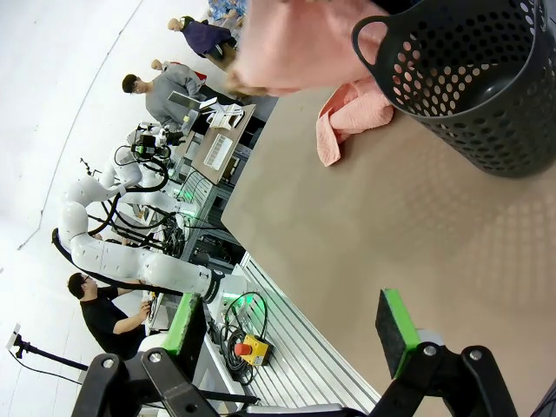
Question: Point (x=507, y=150) and point (x=248, y=323): which is further from the camera?
Answer: point (x=248, y=323)

Question: Point (x=405, y=245) and point (x=354, y=108): which is further from the camera?
Answer: point (x=354, y=108)

Question: Point (x=193, y=198) and point (x=363, y=367): which is further from the camera?
Answer: point (x=193, y=198)

Question: At what distance from the camera does point (x=433, y=73) appear (centimeters)? Leave out the unit.
Answer: 41

Question: Find the distance between point (x=354, y=108) and point (x=363, y=367). [centimeters] Leave out the unit.
Answer: 53

